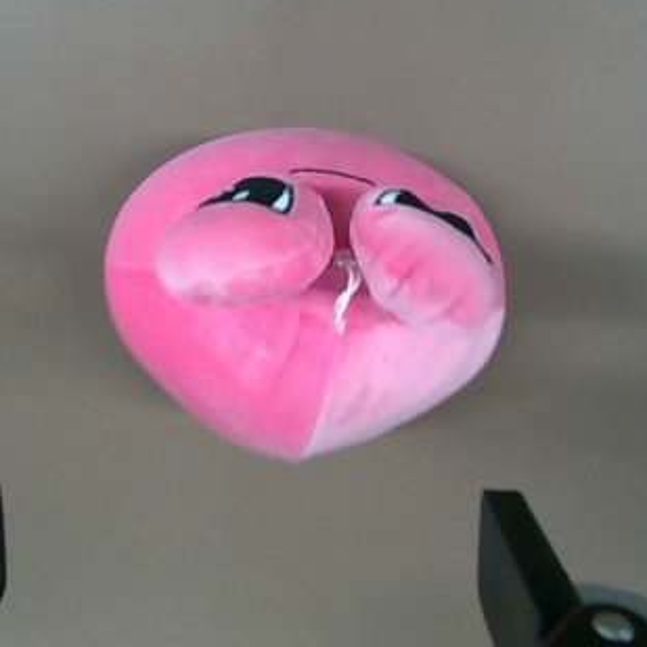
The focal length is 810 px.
The toy at pixel 254,327: how wide in cm? A rough figure will do. Answer: about 18 cm
